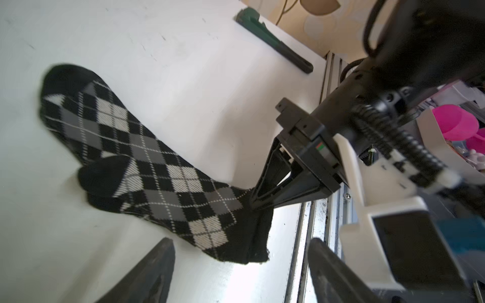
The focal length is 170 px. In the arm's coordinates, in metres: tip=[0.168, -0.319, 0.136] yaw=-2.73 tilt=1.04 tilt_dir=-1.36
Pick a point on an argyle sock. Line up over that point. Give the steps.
Argyle sock: at (162, 191)
Spot straight below the gripper: (209, 255)
Gap right in the picture ≈ -0.059 m
Gap up in the picture ≈ 0.062 m
Picture right, in the arm's axes = (cos(yaw), sin(yaw)) = (cos(-2.73), sin(-2.73)) = (-0.916, -0.400)
Picture up, in the arm's axes = (-sin(yaw), cos(yaw)) = (0.400, -0.916)
Move = gap right × picture right + gap up × picture up = -0.059 × (-0.916, -0.400) + 0.062 × (0.400, -0.916) = (0.079, -0.033) m
Target = tip + move = (0.168, -0.319) + (0.079, -0.033) = (0.247, -0.352) m
Distance to move = √(0.079² + (-0.033)²) = 0.086 m
Lined up before the move (within 0.02 m)? 0.086 ≥ 0.02, so no
